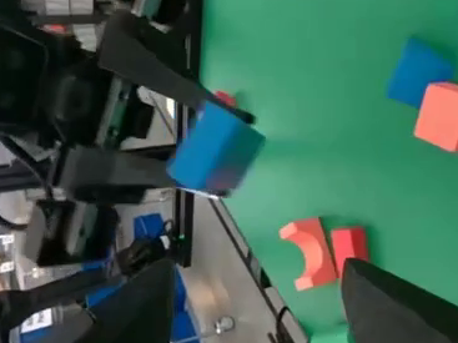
Taking leftward in the camera view as positive, is the sideways position of the pink cube seen at (451, 114) minus that of the gripper negative or positive?
A: positive
B: negative
B
Is the small blue cube seen at (418, 69)'s pixel x-coordinate greater than half the image width?
A: no
B: yes
B
